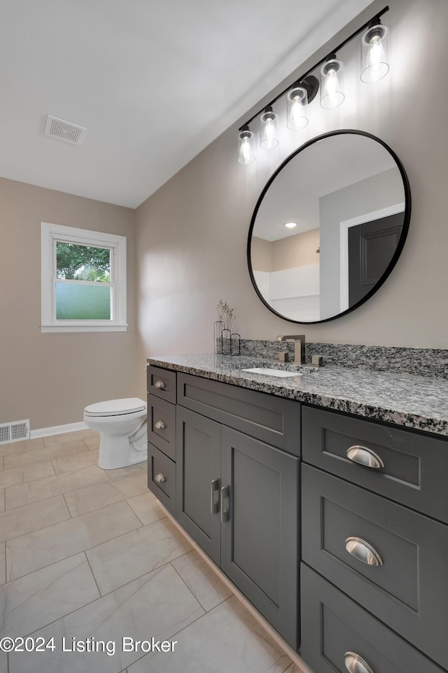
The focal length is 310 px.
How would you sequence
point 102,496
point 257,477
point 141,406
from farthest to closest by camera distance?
point 141,406 → point 102,496 → point 257,477

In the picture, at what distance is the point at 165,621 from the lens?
3.93 ft

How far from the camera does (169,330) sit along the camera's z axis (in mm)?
3067

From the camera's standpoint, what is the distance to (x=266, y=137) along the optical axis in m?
1.78

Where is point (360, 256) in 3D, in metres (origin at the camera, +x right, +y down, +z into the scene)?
(0.61, -0.36, 1.41)

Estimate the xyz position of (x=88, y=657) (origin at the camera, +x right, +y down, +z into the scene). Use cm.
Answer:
(-46, 109, 107)

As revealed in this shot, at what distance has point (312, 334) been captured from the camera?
1.66m

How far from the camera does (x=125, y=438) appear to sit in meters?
2.58

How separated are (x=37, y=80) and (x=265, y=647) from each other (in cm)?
295

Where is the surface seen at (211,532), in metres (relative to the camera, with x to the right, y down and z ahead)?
(-0.05, 0.84, 1.36)

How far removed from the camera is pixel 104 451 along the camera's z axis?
2.53 m

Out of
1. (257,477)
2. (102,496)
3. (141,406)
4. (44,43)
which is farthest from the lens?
(141,406)

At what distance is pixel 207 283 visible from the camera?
2493 mm

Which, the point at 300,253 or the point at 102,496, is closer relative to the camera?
the point at 300,253

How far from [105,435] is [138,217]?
98.0 inches

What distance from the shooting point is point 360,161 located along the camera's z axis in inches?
55.5

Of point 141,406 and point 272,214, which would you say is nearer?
point 272,214

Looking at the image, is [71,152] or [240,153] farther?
[71,152]

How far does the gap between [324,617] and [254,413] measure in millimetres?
592

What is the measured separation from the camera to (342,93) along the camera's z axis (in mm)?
1461

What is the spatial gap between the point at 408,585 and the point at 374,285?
1044 mm

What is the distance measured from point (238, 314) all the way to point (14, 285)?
92.2 inches

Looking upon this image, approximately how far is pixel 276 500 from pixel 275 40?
2.10 metres
